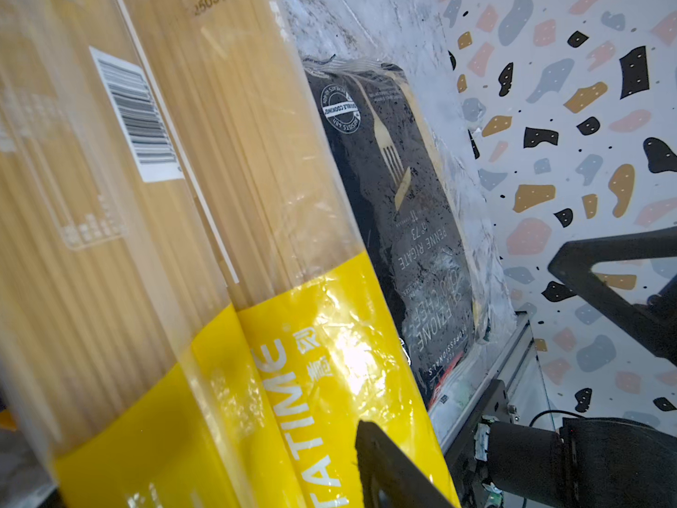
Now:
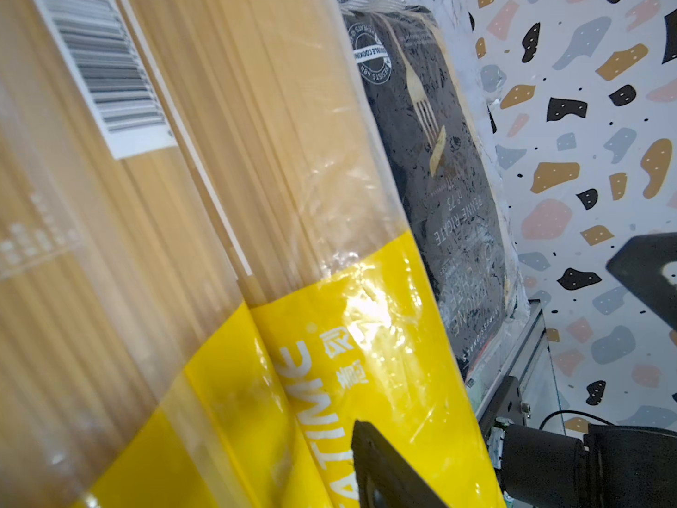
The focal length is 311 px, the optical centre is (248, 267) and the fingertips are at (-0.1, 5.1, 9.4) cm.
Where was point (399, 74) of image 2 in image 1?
[368, 125]
